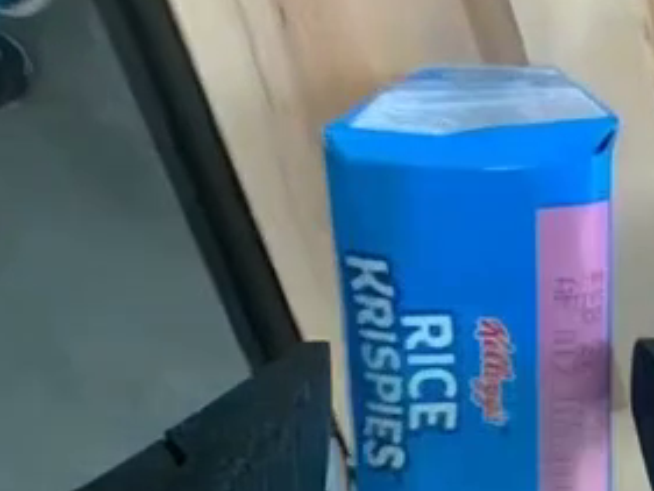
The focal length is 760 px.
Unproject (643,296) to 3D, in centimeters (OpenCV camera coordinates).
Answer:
(9.7, 1.6, 22.2)

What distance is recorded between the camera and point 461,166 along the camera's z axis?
0.325 ft

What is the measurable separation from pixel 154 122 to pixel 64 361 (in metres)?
1.12

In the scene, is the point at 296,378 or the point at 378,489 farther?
the point at 378,489

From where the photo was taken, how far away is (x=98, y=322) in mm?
1242

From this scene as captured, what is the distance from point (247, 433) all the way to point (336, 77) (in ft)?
0.54

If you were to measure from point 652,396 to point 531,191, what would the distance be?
0.100 feet

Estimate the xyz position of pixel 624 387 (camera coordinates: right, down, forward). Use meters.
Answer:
(0.095, 0.045, 0.230)

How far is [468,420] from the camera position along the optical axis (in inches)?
4.24

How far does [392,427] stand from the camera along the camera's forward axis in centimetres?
11.1

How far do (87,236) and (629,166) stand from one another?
3.558 ft

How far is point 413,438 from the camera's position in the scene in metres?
0.11

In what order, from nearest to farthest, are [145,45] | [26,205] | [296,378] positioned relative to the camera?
[296,378] → [145,45] → [26,205]

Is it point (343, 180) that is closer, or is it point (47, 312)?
point (343, 180)

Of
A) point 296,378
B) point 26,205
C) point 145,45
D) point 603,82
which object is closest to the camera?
point 296,378

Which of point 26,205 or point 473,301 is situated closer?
point 473,301

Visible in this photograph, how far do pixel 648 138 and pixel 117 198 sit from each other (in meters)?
1.04

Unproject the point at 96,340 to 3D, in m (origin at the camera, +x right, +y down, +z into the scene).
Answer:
(-0.361, 0.152, 1.254)

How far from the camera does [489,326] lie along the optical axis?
0.10m

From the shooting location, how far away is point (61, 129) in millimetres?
1158

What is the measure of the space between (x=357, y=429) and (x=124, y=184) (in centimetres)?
109.5

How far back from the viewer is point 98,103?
44.68 inches

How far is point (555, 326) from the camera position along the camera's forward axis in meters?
0.10
